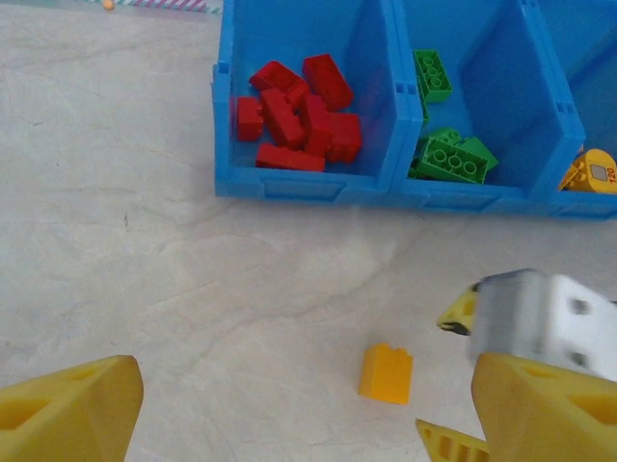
If this image loads line by line from the top down, which of the red lego seen at (324, 77) or the yellow lego seen at (387, 370) appears on screen first? Answer in JSON.
=> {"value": "the red lego"}
With view-space z negative in front of the camera, would the yellow lego seen at (387, 370) or the small green brick seen at (436, 86) have a z of greater magnitude? Answer the small green brick seen at (436, 86) or the yellow lego seen at (387, 370). Answer in JSON.
=> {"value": "the small green brick"}
Suppose the small green brick seen at (436, 86) and a cup placed at the exact middle of the image trade positions. Which way does the cup travel, left or right? Answer in JSON.
=> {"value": "right"}
If a sonar at the camera pinged, whose echo would come back first, the small green brick seen at (436, 86) or the yellow lego seen at (387, 370)? Answer in JSON.
=> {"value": "the yellow lego"}
If the small green brick seen at (436, 86) is struck on the side facing toward the red lego seen at (324, 77), which way does it get knocked from the camera's view, right or left? Answer in JSON.
=> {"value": "right"}
Suppose you tipped the photo onto its side so its top edge faced right. Which of the yellow lego seen at (387, 370) or the red lego seen at (324, 77) would sit nearer the left edge? Answer in JSON.
=> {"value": "the yellow lego"}
